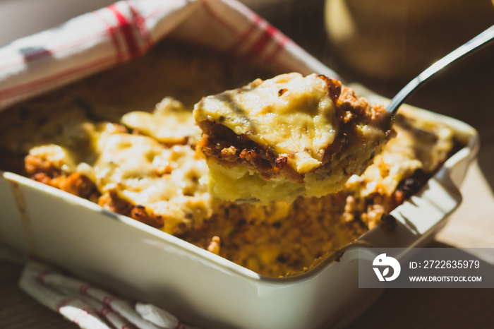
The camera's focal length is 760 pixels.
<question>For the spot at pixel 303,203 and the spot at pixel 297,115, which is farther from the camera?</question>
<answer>the spot at pixel 303,203</answer>
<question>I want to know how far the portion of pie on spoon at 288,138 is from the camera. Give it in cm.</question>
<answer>36.2 centimetres</answer>
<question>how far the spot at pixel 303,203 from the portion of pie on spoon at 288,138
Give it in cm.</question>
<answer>7.1 centimetres</answer>
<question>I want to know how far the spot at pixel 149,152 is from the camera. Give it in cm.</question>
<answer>43.0 centimetres</answer>
